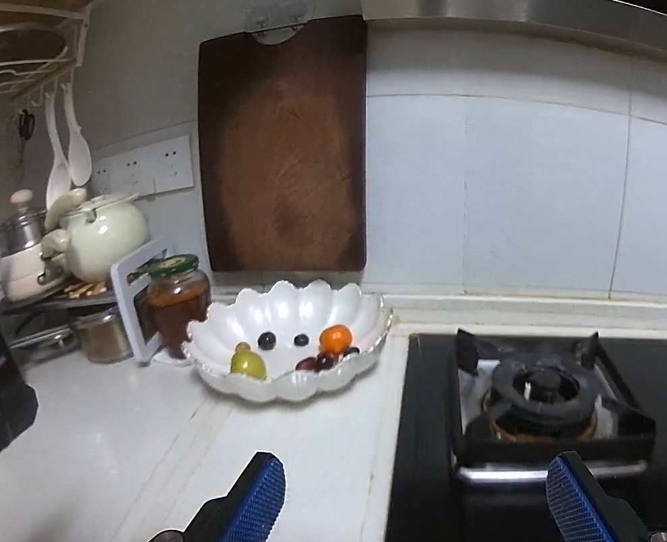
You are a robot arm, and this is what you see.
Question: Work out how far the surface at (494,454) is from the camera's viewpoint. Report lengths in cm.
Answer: approximately 31cm

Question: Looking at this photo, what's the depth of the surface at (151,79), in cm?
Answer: approximately 64cm

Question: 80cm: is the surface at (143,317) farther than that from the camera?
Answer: no

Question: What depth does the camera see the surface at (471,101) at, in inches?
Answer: approximately 21in

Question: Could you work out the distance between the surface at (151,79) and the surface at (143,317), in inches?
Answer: approximately 16in

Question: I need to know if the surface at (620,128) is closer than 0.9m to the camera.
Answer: yes

